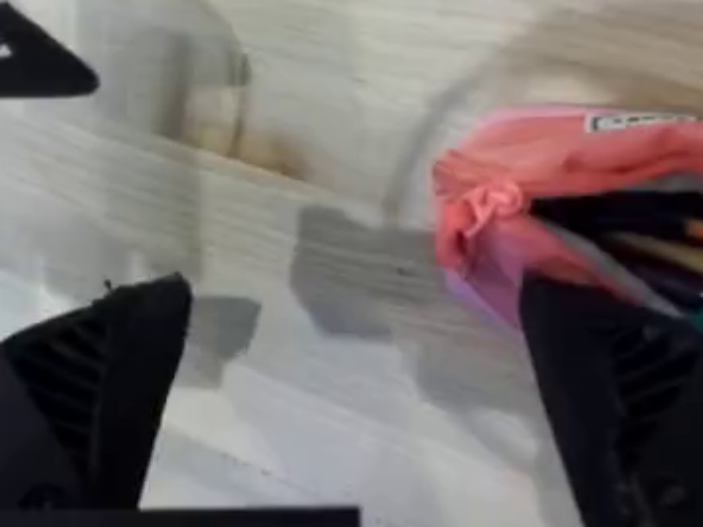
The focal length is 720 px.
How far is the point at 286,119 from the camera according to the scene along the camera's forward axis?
1.020 feet

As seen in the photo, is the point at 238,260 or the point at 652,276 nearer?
the point at 652,276

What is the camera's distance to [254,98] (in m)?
0.314

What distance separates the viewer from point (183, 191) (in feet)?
1.094

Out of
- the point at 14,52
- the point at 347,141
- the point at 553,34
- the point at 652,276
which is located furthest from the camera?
the point at 347,141

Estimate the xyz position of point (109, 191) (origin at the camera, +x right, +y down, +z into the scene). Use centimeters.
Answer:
(-11.6, -3.5, 34.6)

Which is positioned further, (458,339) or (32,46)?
(458,339)

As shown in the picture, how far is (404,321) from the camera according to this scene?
312mm

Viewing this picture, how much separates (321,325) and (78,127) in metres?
0.151

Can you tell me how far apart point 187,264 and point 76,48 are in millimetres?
114

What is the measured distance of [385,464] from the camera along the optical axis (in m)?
0.328

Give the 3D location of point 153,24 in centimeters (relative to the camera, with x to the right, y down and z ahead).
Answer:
(-8.9, -10.7, 32.2)

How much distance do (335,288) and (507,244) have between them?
0.115 metres

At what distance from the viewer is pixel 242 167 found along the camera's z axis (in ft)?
1.055

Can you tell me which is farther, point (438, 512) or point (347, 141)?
point (438, 512)

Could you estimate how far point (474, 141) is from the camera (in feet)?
0.879

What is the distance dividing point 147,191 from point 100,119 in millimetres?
41

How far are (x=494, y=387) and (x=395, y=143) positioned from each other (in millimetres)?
110

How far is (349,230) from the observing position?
1.022 ft

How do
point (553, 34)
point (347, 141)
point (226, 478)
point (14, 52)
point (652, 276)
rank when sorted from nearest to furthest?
point (14, 52) < point (652, 276) < point (553, 34) < point (347, 141) < point (226, 478)

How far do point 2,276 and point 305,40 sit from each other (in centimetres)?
20.4

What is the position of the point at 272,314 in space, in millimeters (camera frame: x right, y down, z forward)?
(-36, 23, 331)

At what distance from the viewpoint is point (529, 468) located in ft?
1.007
